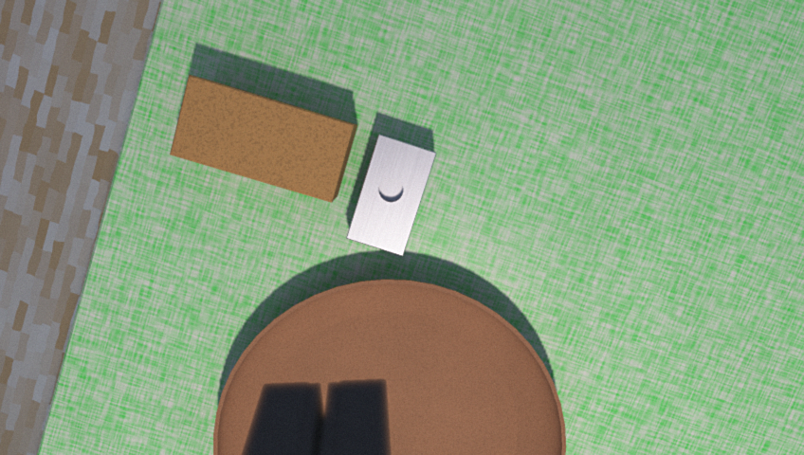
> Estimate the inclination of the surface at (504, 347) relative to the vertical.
58°.
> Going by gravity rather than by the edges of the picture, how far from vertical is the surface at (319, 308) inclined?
53°.
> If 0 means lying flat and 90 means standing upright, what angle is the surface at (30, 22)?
0°.
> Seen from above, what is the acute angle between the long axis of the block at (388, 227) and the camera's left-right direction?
72°.
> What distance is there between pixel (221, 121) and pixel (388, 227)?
0.107 m.
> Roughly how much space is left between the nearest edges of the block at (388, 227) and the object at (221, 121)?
0.013 m.
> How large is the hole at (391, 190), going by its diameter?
0.014 m.
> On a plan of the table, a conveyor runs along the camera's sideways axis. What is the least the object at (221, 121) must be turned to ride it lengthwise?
17°.
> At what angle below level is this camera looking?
81°.
